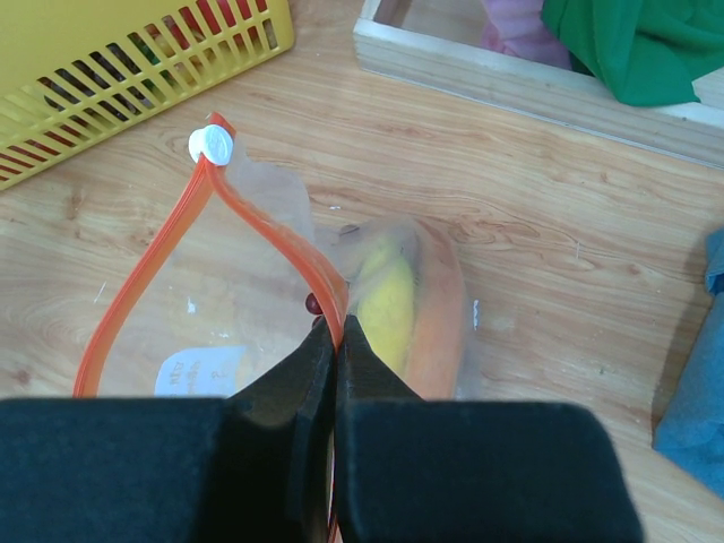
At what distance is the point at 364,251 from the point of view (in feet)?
1.248

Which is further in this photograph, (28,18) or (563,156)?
(563,156)

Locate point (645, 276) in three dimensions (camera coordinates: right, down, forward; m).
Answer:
(0.237, 0.007, 0.360)

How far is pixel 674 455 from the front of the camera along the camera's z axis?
0.324 meters

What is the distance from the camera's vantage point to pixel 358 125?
0.417 metres

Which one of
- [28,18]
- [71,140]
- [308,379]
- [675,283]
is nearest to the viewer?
[308,379]

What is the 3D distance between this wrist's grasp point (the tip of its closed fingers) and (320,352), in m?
0.043

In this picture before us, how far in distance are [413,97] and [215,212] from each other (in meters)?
0.215

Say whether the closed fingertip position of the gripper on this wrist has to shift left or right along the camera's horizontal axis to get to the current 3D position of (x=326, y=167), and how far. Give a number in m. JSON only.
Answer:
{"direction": "left", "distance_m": 0.024}

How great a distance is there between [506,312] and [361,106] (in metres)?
0.233

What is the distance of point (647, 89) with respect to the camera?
1.043 feet

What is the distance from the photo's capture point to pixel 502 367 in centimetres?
35.9

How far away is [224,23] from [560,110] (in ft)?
0.960

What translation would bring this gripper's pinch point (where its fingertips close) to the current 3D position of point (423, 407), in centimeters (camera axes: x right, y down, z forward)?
(1.1, -0.9, -11.6)

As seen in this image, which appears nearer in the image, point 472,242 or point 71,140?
point 472,242

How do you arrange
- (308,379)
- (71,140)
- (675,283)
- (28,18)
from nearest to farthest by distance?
(308,379) < (28,18) < (675,283) < (71,140)

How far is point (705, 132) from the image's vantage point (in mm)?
335

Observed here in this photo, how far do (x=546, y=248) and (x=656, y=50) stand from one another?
17.7 centimetres

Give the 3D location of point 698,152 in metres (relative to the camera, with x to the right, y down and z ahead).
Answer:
(0.280, -0.096, 0.359)

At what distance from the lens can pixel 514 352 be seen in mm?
360

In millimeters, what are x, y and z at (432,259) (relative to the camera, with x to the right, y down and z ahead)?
(63, -8, 373)

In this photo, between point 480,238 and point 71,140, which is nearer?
point 480,238

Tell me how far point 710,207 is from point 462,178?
207mm

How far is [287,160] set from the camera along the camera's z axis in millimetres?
418

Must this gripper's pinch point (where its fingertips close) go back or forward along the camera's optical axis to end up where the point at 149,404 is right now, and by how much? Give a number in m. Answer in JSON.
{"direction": "back", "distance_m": 0.116}

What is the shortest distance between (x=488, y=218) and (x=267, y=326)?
0.706 ft

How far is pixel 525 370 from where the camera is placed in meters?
0.356
